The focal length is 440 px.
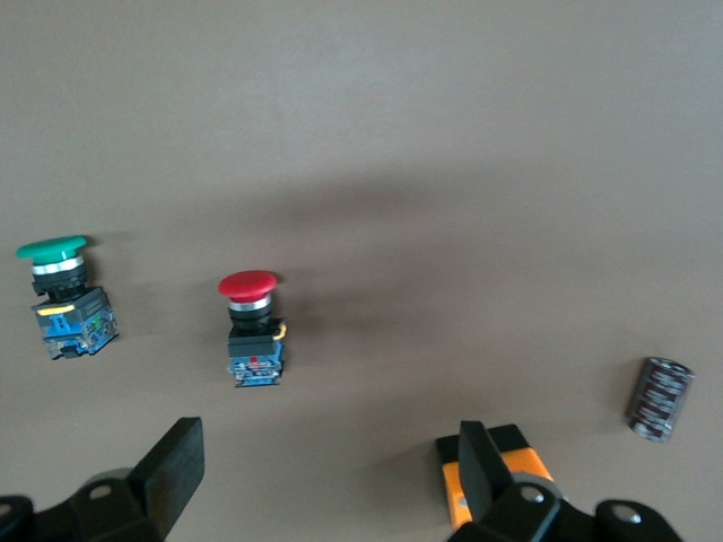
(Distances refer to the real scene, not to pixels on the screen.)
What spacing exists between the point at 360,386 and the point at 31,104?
0.974 ft

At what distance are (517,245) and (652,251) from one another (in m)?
0.106

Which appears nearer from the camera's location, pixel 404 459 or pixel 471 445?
pixel 471 445

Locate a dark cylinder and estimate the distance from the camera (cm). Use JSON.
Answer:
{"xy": [660, 398], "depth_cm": 34.1}

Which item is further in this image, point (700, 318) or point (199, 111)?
point (700, 318)

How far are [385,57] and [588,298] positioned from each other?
0.232 meters

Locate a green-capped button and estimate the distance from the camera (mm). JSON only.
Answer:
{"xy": [62, 297], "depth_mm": 284}

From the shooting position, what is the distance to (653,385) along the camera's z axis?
1.128 ft

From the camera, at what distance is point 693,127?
0.303 m

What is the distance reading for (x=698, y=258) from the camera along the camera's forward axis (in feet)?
1.089

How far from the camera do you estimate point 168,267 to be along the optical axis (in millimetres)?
311

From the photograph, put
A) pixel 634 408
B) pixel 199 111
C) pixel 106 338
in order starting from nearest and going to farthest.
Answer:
pixel 199 111 < pixel 106 338 < pixel 634 408

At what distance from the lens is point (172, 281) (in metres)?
0.315

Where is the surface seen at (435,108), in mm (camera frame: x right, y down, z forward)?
(47, -109, 290)

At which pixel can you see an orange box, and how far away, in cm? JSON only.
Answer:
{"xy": [526, 462], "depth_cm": 32.6}

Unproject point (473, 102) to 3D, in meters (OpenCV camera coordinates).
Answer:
(0.073, -0.114, 0.290)

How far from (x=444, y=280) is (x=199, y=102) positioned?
0.208 meters

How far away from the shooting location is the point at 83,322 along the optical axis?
28.5cm

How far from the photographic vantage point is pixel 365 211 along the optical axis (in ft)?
1.009

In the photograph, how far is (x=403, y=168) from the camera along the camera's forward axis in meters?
0.300
